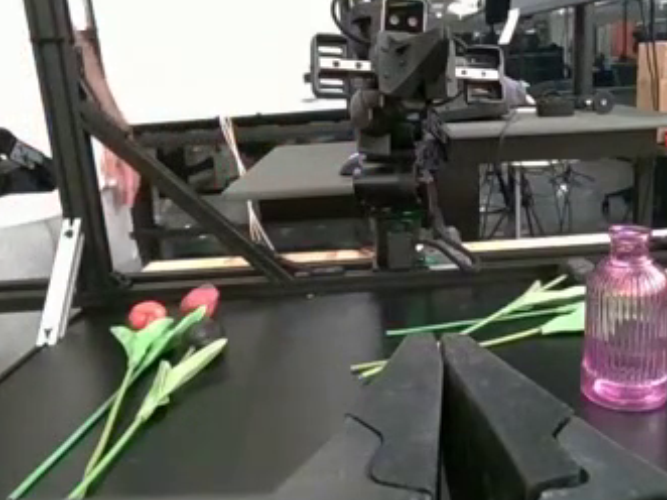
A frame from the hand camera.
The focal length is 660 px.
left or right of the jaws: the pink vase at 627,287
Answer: right
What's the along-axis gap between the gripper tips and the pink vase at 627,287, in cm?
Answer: 31.8cm
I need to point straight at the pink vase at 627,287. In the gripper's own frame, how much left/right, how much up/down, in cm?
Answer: right 15.5cm, then down 12.9cm
